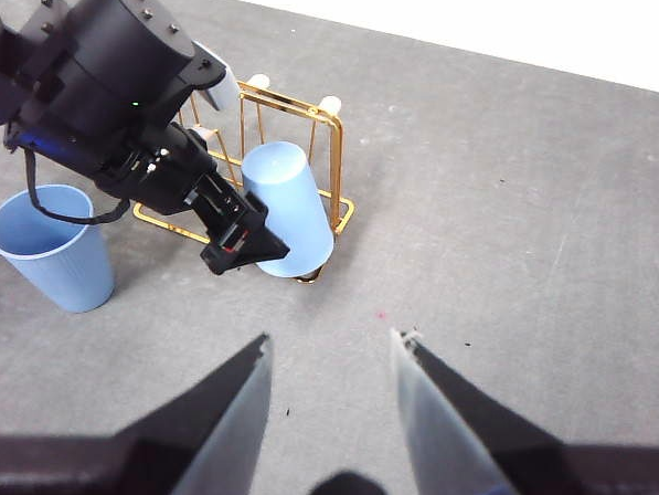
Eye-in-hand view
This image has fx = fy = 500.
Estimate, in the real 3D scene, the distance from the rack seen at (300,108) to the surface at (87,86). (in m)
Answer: About 0.189 m
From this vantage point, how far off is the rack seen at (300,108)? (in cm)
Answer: About 42.6 cm
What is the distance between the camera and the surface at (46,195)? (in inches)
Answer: About 17.5 in
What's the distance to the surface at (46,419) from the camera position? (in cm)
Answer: About 42.6 cm
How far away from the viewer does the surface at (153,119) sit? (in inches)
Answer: About 12.1 in
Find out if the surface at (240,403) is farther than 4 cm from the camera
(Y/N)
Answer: Y
